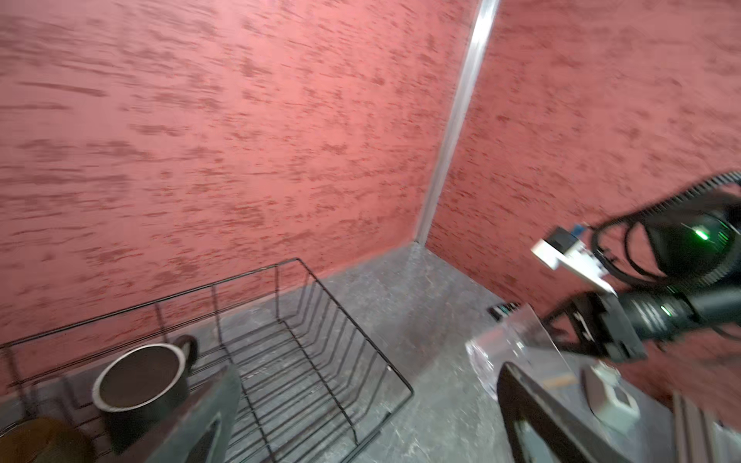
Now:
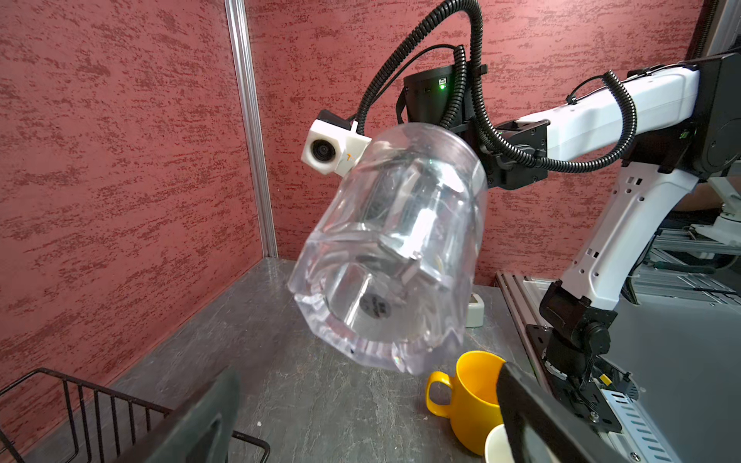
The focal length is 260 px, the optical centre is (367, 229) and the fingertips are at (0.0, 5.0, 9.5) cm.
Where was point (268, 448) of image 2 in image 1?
[412, 392]
